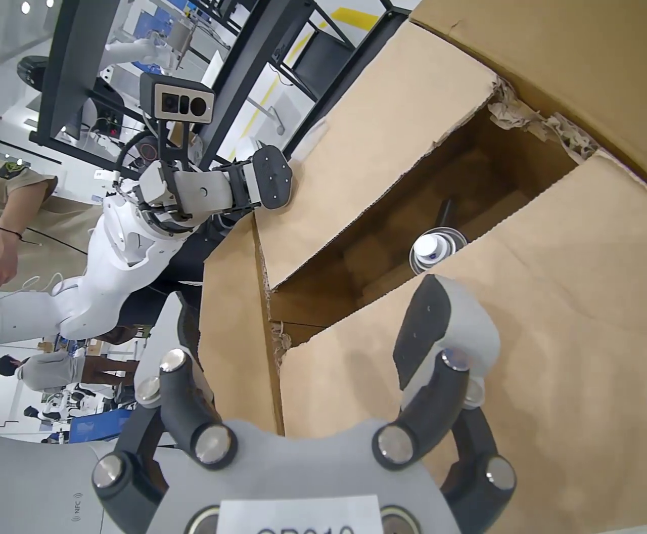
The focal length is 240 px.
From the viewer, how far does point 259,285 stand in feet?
0.796

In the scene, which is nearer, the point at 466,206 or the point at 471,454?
the point at 471,454

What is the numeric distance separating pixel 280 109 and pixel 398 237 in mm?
1654

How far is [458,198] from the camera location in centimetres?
26.7

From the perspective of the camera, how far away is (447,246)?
0.564 feet

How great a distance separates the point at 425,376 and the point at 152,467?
0.080 meters

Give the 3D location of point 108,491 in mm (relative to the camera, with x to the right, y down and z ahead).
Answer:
(-51, 56, 54)

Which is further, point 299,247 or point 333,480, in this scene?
point 299,247

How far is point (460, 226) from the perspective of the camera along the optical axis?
0.261m

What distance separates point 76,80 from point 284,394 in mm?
815

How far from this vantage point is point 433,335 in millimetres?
78

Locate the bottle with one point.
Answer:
(431,250)

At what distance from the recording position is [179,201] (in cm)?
21.7

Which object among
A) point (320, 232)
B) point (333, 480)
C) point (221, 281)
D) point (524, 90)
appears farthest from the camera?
point (221, 281)

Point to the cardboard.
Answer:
(530,314)

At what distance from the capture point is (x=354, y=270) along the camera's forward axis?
347mm

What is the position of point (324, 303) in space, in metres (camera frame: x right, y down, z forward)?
(0.007, 0.047, 0.287)

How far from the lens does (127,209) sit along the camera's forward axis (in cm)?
29.0
